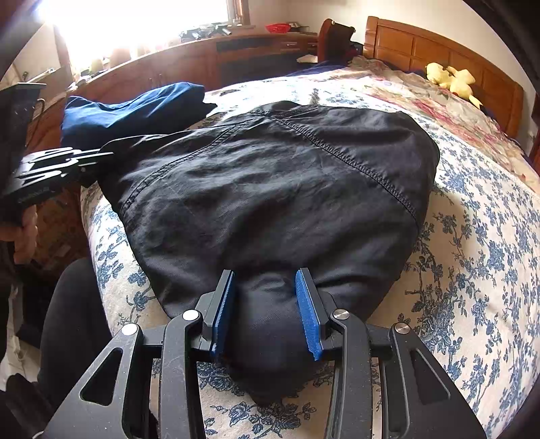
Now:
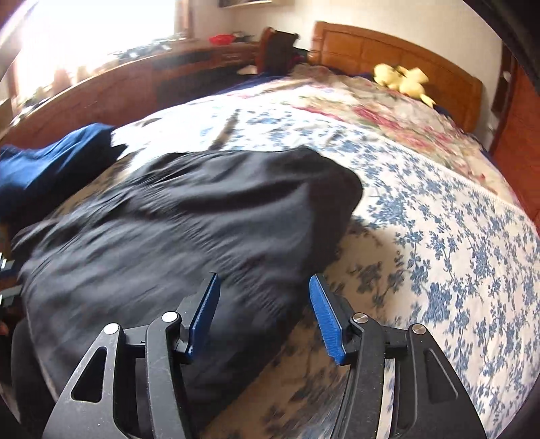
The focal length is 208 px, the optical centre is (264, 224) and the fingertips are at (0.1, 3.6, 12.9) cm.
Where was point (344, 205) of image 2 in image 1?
[431, 164]
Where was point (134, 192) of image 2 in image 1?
[268, 121]
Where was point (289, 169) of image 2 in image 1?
[397, 123]
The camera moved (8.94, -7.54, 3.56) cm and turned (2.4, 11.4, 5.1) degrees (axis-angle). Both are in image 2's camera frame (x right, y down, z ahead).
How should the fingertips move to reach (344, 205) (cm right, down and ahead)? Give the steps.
In image 1: (431, 164)
Lens distortion: too large to triangulate
Estimated depth ~ 20.6 cm
Right of the camera ~ 8.4 cm
Down from the camera ~ -2.0 cm
Offset = (right, down, depth) - fingertips = (8.4, -2.0, 20.6) - (0.1, 3.6, 12.9) = (8.3, -5.6, 7.7) cm
Between the fingers? no
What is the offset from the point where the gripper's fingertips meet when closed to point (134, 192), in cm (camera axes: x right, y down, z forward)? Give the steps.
In image 1: (268, 121)
Lens distortion: too large to triangulate
Estimated depth ~ 19.0 cm
Right of the camera ~ -14.0 cm
Down from the camera ~ -3.4 cm
Offset = (right, down, depth) - fingertips = (-14.0, -3.4, 19.0) - (0.1, 3.6, 12.9) = (-14.1, -7.0, 6.1) cm
Between the fingers? no
